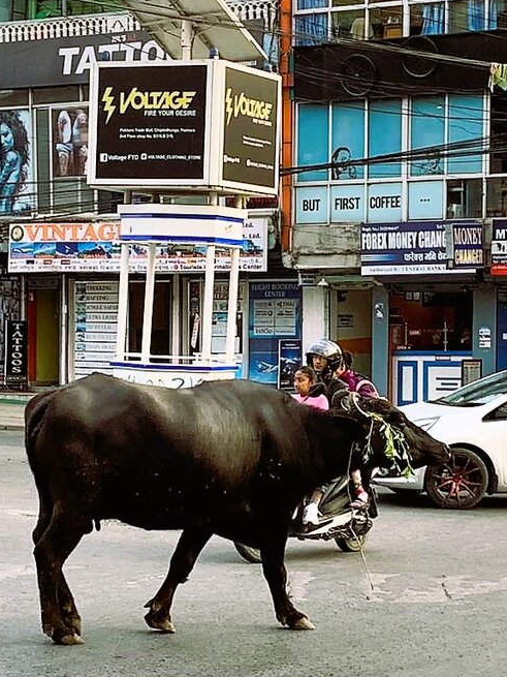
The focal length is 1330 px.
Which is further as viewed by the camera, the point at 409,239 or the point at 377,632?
the point at 409,239

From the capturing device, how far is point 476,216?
84.5ft

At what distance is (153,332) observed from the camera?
29480 millimetres

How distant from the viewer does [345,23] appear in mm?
26900

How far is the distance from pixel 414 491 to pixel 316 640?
24.0 ft

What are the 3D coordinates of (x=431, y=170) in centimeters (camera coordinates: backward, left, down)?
(-2619, -348, -330)

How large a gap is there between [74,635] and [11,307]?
75.4 feet

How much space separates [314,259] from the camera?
26903mm

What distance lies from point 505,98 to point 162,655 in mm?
19909

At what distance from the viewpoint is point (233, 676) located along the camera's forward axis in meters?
7.13

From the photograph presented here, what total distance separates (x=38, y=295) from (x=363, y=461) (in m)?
22.7

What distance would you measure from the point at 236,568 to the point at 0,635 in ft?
10.2

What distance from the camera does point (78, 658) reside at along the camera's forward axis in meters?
7.40

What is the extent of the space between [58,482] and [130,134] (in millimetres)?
7672

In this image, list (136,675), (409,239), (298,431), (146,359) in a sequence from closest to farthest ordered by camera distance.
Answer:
(136,675)
(298,431)
(146,359)
(409,239)

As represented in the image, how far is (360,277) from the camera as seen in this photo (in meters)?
26.6

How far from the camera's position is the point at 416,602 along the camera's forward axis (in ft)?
30.6

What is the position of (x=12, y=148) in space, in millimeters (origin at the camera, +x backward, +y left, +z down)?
(-29410, 5325, -4204)

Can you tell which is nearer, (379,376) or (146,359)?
(146,359)

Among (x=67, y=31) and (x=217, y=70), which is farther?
(x=67, y=31)

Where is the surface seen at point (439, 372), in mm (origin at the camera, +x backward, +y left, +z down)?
(-26094, -3645, 670)

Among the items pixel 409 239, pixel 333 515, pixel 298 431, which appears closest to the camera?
pixel 298 431

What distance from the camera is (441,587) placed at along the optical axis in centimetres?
988
